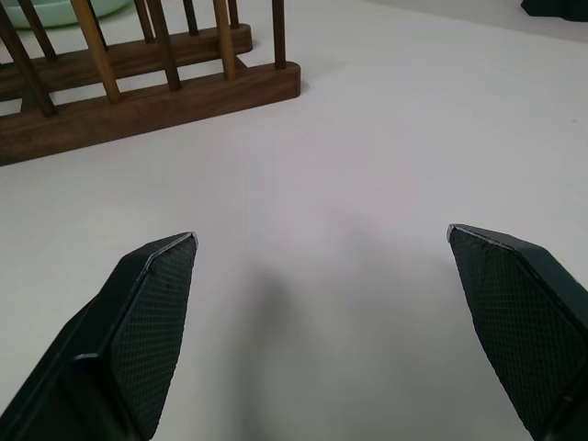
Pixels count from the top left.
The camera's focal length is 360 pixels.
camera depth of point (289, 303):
13.1 cm.
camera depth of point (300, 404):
11.0 cm.
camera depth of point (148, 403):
6.8 cm.
